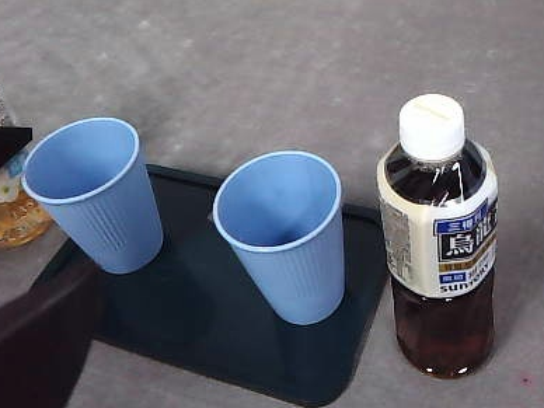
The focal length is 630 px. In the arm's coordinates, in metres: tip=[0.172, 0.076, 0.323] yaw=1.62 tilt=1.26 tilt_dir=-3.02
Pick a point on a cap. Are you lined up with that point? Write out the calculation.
Cap: pixel (432, 118)
Going straight down, the gripper lands: below the picture
Error right in the picture ~ 0.030 m
Error up in the picture ~ 0.155 m
Picture right, in the arm's axes = (cos(yaw), sin(yaw)) = (cos(1.62), sin(1.62)) = (-0.049, 0.999)
Picture up, in the arm's axes = (-sin(yaw), cos(yaw)) = (-0.999, -0.049)
Move = error right * picture right + error up * picture up = 0.030 * (-0.049, 0.999) + 0.155 * (-0.999, -0.049) = (-0.156, 0.022) m
Target = tip + move = (0.172, 0.076) + (-0.156, 0.022) = (0.016, 0.098) m
Distance to move = sqrt((-0.156)**2 + 0.022**2) = 0.158 m
Lined up (within 0.02 m)? 0.158 >= 0.02, so no
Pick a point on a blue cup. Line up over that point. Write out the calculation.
Blue cup: pixel (86, 171)
Going straight down, the gripper lands: below the picture
Error right in the picture ~ -0.234 m
Error up in the picture ~ 0.282 m
Picture right, in the arm's axes = (cos(yaw), sin(yaw)) = (cos(1.62), sin(1.62)) = (-0.049, 0.999)
Picture up, in the arm's axes = (-sin(yaw), cos(yaw)) = (-0.999, -0.049)
Move = error right * picture right + error up * picture up = -0.234 * (-0.049, 0.999) + 0.282 * (-0.999, -0.049) = (-0.270, -0.248) m
Target = tip + move = (0.172, 0.076) + (-0.270, -0.248) = (-0.098, -0.172) m
Distance to move = sqrt((-0.270)**2 + (-0.248)**2) = 0.367 m
Lined up before moving (within 0.02 m)? 0.367 >= 0.02, so no
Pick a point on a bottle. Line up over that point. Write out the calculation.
Bottle: pixel (438, 185)
Going straight down, the gripper lands: below the picture
Error right in the picture ~ 0.028 m
Error up in the picture ~ 0.140 m
Picture right, in the arm's axes = (cos(yaw), sin(yaw)) = (cos(1.62), sin(1.62)) = (-0.049, 0.999)
Picture up, in the arm's axes = (-sin(yaw), cos(yaw)) = (-0.999, -0.049)
Move = error right * picture right + error up * picture up = 0.028 * (-0.049, 0.999) + 0.140 * (-0.999, -0.049) = (-0.141, 0.021) m
Target = tip + move = (0.172, 0.076) + (-0.141, 0.021) = (0.031, 0.097) m
Distance to move = sqrt((-0.141)**2 + 0.021**2) = 0.143 m
Lined up before moving (within 0.02 m)? 0.143 >= 0.02, so no
